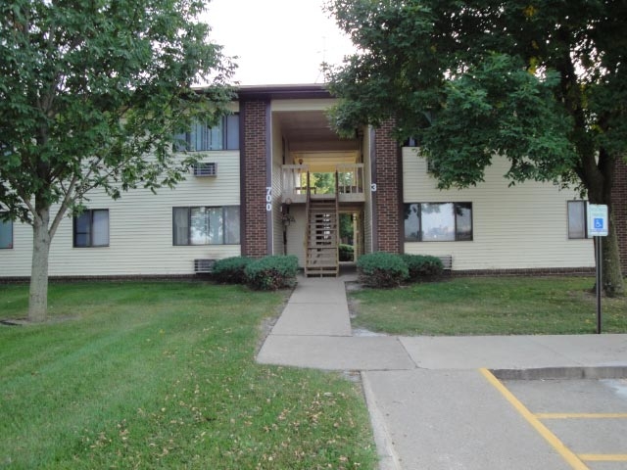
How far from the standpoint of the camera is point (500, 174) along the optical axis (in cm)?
1462

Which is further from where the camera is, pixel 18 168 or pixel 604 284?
pixel 604 284

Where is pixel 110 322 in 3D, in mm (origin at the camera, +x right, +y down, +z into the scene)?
(-3424, 1477, 7855)

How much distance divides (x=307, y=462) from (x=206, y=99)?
7.50 metres

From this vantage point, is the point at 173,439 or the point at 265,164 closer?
the point at 173,439

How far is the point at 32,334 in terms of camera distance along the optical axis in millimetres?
7055

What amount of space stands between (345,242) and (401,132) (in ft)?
125

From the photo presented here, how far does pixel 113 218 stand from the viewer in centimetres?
1509

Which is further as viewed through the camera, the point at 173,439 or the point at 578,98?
the point at 578,98

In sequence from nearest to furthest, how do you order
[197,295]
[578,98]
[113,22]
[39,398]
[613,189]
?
[39,398] → [113,22] → [578,98] → [197,295] → [613,189]

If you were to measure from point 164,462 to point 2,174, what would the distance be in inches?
250

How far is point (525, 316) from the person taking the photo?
27.0 feet

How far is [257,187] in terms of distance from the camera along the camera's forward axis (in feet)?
48.2

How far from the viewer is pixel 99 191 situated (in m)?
15.2

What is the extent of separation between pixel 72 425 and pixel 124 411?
0.39 m

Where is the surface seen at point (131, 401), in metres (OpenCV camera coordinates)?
(-1.57, 1.45, 4.04)

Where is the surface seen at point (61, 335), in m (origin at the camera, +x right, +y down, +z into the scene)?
(-3.72, 1.48, 6.88)

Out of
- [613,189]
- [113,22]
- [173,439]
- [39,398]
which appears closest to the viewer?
[173,439]

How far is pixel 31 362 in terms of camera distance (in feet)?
17.8

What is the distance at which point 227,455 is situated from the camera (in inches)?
124

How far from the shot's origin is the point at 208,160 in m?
14.9

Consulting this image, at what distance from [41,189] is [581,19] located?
9676mm

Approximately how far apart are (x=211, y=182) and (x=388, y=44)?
26.3 feet
